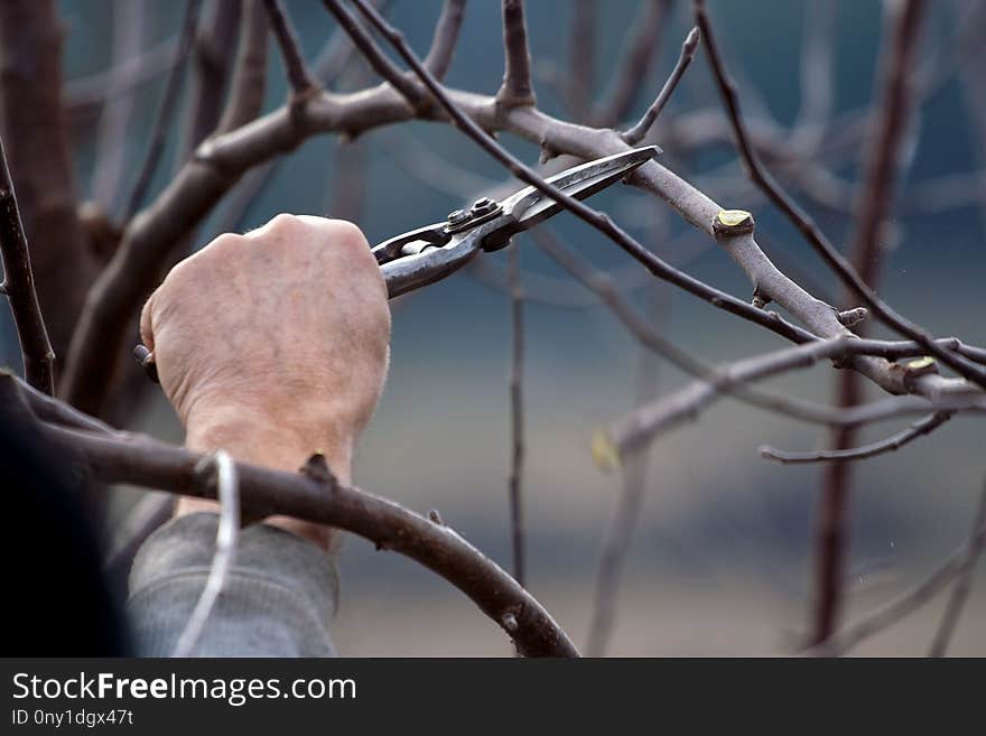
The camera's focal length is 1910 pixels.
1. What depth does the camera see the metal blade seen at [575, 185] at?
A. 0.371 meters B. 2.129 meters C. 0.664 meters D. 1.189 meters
C
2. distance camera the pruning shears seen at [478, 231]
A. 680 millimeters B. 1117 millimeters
A
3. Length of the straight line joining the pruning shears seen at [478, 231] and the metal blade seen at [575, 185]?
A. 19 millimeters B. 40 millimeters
B
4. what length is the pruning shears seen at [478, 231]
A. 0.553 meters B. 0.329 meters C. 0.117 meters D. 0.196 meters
D
